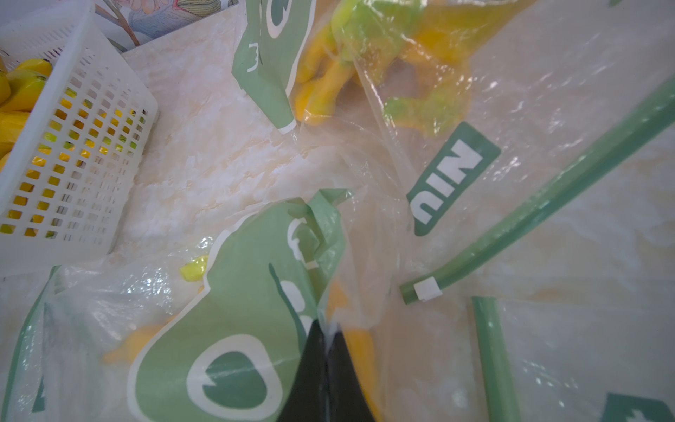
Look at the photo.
[request] Distance of the point at <558, 332> from the lens? Answer in a sentence.
[reply] Its depth is about 0.135 m.
[request] Distance of the point at <68, 107> from the lens? Answer in a sentence.
[reply] Its depth is about 0.203 m.
[request] Distance of the point at <74, 252> from the lens? Answer in a sentence.
[reply] Its depth is about 0.222 m.
